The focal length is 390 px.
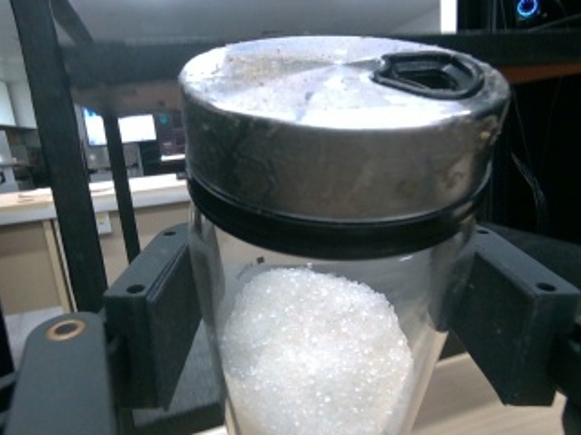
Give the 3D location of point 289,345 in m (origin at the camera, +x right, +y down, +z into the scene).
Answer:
(0.000, 0.024, 0.074)

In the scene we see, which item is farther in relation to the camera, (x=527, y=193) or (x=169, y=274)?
(x=527, y=193)

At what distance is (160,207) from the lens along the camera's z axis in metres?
1.39

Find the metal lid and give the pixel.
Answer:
(342,116)

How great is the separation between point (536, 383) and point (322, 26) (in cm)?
506.4

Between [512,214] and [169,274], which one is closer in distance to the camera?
[169,274]

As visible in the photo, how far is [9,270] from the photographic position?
1.33 metres

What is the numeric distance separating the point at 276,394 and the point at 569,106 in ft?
4.62

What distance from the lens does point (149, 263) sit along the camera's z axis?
0.08 meters

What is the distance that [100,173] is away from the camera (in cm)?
361.8

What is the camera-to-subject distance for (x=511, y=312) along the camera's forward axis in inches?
3.01

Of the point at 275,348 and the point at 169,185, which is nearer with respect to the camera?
the point at 275,348

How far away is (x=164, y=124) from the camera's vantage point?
1.67 meters

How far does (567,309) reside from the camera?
0.07m

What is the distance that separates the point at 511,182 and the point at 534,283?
4.837ft

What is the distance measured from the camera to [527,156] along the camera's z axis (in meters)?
1.29

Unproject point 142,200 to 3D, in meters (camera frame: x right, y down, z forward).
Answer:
(-0.516, -0.060, 1.366)
